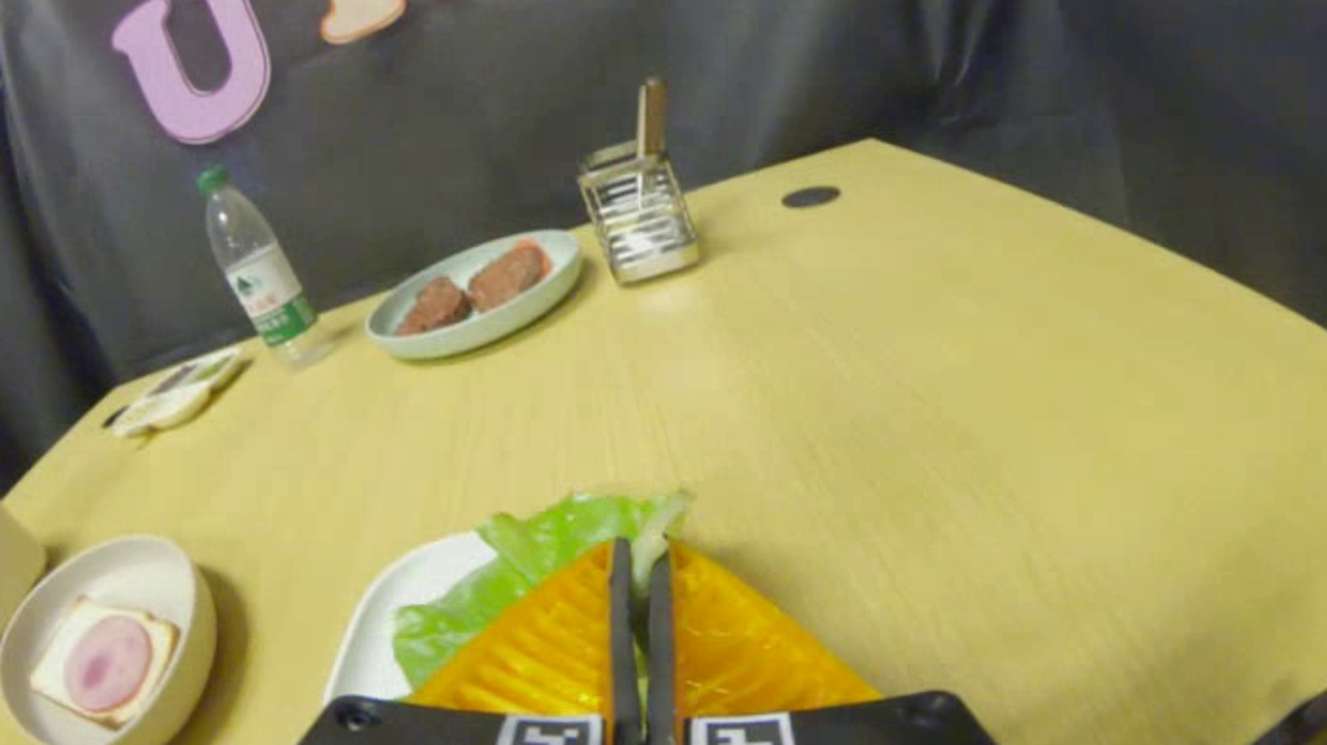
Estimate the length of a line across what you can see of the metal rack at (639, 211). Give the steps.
Real span ≈ 8.0 cm
Opposite edges: (580, 195), (673, 175)
Apparent span = √((673 − 580)² + (195 − 175)²) = 95 px
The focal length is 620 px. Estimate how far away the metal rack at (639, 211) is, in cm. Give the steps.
Depth = focal length × real span ÷ apparent span = 620 × 8.0 ÷ 95 = 52.2 cm
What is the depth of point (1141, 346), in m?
0.241
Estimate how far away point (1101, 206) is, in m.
0.748
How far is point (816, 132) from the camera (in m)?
0.783
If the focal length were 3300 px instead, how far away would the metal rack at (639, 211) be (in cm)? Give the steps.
Depth = focal length × real span ÷ apparent span = 3300 × 8.0 ÷ 95 = 277.9 cm
